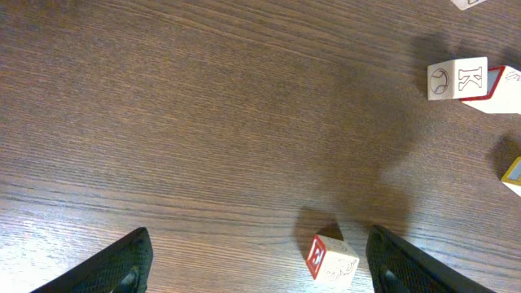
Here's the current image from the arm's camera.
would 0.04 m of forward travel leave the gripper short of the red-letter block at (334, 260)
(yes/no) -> yes
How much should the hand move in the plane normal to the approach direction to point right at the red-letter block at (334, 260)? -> You'd move 0.059 m right and 0.104 m down.
